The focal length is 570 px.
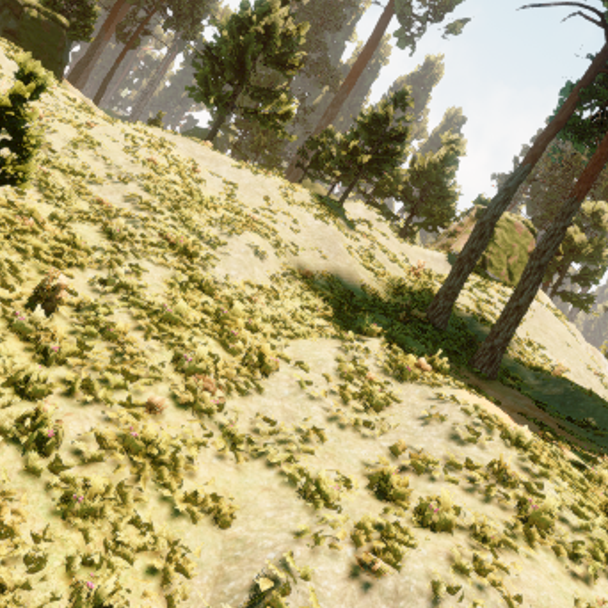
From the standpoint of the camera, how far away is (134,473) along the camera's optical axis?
8373mm

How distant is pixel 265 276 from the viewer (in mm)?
16193

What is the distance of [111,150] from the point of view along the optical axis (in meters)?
18.8

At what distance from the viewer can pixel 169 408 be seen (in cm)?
974

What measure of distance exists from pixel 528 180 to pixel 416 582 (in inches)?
2077

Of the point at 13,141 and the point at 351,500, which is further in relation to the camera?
the point at 13,141

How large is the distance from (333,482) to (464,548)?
7.06ft

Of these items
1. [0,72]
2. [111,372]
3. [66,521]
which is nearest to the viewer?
[66,521]

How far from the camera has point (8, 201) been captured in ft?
43.9

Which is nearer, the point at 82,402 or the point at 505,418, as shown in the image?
the point at 82,402

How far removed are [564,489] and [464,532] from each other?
2.77 metres

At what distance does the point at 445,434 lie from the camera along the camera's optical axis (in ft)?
36.3

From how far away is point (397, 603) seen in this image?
7397 millimetres

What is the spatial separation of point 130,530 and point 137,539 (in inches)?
8.7

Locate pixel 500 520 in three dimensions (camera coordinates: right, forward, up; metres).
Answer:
(3.00, 9.09, -3.21)

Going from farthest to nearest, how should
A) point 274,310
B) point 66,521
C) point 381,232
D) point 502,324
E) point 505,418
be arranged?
point 381,232
point 502,324
point 274,310
point 505,418
point 66,521

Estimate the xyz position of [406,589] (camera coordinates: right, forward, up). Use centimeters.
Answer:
(128, 752, -347)

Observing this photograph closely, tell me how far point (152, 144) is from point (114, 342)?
12140mm

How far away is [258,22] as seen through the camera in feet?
83.8

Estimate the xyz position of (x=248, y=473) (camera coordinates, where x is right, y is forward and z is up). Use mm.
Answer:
(-873, 9418, -2616)

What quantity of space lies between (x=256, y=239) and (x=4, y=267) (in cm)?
783

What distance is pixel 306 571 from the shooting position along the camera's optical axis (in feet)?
24.6
